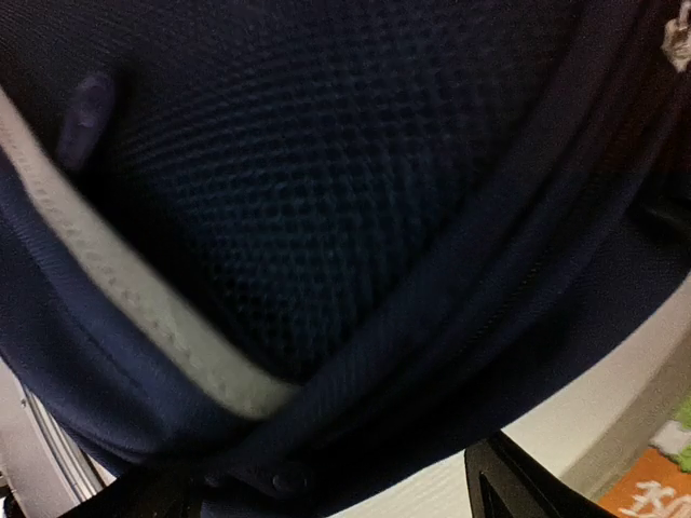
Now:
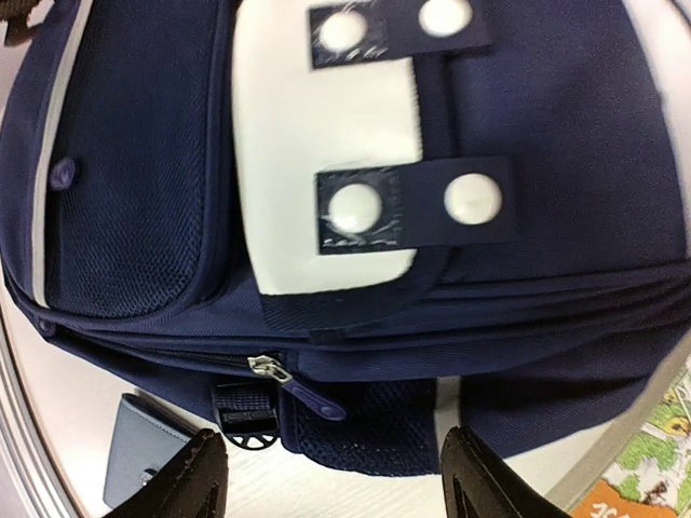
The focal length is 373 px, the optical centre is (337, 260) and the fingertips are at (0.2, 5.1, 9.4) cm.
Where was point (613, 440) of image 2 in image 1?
[668, 384]
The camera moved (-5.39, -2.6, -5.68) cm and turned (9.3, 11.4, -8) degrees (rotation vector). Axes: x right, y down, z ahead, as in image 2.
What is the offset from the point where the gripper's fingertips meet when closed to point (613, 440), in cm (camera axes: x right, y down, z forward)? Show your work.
In image 1: (668, 384)
Lens distortion: too large to triangulate
Depth by eye ≈ 15.1 cm
Right of the camera ≈ 15.4 cm
Down from the camera ≈ 10.1 cm
From the fingertips = (right, down, depth) − fingertips = (15.4, 10.1, 15.1) − (0.2, 5.1, 9.4) = (15.2, 5.0, 5.7) cm
Between the fingers? no
